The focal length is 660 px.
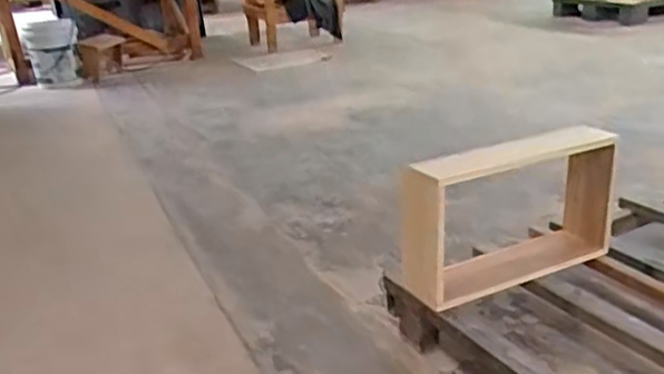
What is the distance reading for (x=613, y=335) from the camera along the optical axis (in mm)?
1216

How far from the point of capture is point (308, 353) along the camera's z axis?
1.31 metres

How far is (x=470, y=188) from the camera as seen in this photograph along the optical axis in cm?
185.8

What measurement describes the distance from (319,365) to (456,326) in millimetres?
299

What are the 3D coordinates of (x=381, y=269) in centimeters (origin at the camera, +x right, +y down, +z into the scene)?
(11.7, 19.7, 155.9)

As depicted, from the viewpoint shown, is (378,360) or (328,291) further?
(328,291)

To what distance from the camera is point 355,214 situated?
1.85 metres

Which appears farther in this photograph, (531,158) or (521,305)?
(521,305)

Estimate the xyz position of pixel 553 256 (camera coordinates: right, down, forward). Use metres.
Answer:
(0.454, 0.143, 1.352)

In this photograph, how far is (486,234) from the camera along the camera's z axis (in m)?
1.85

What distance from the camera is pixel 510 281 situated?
1.25 metres

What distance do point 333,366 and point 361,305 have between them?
198 millimetres

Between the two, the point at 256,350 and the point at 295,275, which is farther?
the point at 295,275

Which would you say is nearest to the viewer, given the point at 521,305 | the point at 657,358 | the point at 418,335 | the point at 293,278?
the point at 657,358

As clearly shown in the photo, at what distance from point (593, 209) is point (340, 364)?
61.8 cm

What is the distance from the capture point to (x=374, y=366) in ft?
4.18

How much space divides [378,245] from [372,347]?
39.6 centimetres

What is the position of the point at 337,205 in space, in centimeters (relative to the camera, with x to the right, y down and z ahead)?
(1.5, 5.4, 194.0)

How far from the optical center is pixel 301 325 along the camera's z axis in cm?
138.8

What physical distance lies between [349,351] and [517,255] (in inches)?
15.57

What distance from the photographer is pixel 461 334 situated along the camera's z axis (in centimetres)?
113.1

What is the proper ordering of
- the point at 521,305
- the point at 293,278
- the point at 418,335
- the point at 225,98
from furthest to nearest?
the point at 225,98 → the point at 293,278 → the point at 521,305 → the point at 418,335

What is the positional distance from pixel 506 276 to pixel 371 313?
0.31 metres
